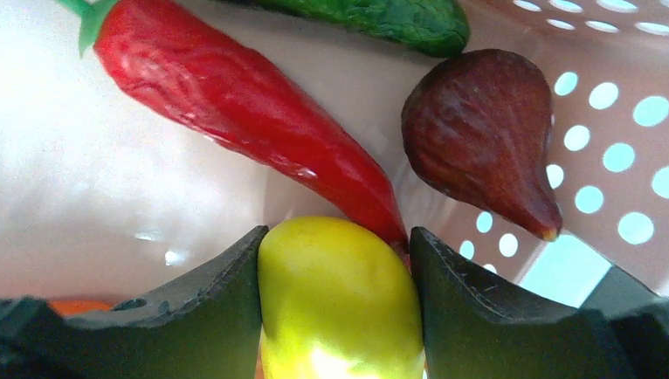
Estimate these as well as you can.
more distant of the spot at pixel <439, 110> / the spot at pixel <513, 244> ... spot at pixel <513, 244>
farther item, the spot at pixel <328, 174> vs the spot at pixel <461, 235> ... spot at pixel <461, 235>
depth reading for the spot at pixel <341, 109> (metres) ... 0.141
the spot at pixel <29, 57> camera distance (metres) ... 0.115
